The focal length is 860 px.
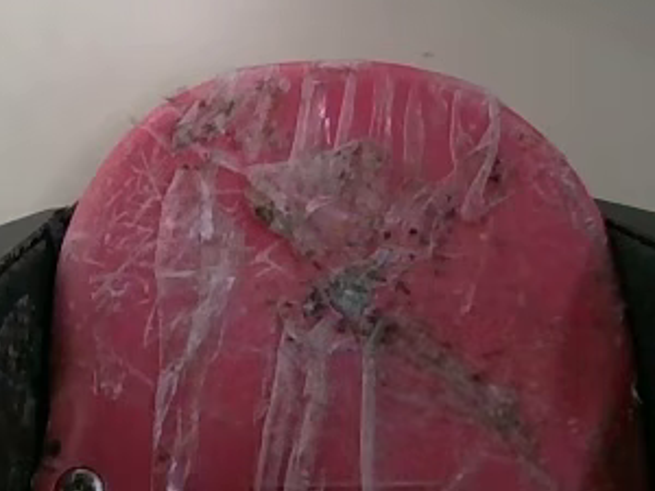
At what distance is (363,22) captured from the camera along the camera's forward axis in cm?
11.4

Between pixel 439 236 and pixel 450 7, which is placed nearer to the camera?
pixel 439 236

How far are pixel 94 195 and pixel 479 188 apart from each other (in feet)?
0.130

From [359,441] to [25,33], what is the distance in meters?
0.075

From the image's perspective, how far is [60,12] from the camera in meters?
0.116

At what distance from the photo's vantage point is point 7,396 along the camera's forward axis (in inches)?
2.91

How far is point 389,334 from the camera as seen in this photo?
81 millimetres

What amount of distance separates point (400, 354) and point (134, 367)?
2.4 cm

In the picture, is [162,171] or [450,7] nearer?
[162,171]

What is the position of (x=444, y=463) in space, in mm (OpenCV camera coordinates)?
(10, 18, 77)

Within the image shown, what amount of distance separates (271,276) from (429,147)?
0.022 m

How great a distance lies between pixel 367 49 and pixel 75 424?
61 millimetres

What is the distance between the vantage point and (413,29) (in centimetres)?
11.3

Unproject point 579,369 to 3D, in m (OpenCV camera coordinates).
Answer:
(0.022, 0.011, 0.083)

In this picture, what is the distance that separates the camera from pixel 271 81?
9.3 cm

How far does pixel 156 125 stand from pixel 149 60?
25 mm

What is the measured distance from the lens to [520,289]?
0.085 metres

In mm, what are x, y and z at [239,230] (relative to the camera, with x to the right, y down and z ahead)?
(-9, -2, 87)

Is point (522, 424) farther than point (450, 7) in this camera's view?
No

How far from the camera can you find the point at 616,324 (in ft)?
0.284

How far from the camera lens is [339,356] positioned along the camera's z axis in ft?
0.262
